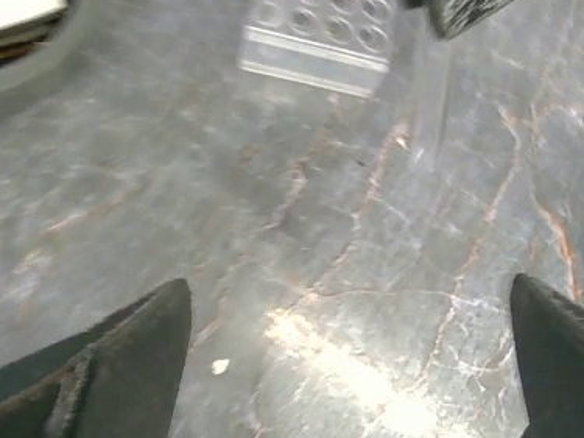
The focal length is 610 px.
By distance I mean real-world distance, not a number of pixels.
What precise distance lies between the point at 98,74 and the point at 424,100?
180 millimetres

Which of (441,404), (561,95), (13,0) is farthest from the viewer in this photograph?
(561,95)

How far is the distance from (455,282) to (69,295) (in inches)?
7.76

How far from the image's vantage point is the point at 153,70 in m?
0.332

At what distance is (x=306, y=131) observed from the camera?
1.109 ft

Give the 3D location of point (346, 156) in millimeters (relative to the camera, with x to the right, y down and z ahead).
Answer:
(31, -35, 339)

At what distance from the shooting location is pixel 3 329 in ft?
0.947

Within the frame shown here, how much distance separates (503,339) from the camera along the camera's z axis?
1.078 ft

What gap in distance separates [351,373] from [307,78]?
16.1cm

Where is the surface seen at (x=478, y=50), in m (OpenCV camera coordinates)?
(0.117, -0.106, 0.373)

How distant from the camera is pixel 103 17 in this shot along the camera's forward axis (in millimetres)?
334

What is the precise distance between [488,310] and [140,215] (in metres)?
0.192

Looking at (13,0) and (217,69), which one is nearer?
(13,0)

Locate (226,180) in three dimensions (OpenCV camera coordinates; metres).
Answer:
(-0.033, -0.020, 0.324)

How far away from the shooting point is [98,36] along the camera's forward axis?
33.1cm

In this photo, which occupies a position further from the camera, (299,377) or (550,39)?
(550,39)

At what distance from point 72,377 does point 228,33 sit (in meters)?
0.282

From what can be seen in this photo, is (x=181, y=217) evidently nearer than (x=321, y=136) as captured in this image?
Yes

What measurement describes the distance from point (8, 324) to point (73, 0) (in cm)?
15.0

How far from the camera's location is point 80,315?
295 millimetres

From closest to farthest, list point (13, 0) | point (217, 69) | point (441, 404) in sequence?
point (13, 0) < point (441, 404) < point (217, 69)

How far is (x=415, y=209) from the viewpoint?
13.33 inches

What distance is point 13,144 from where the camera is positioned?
12.19 inches
